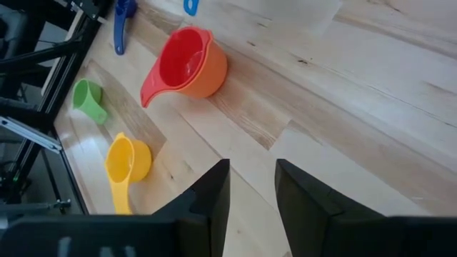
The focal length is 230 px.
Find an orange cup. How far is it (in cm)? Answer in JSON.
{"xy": [208, 71], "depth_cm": 28.3}
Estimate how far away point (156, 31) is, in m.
0.425
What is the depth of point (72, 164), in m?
0.514
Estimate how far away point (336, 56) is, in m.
0.234
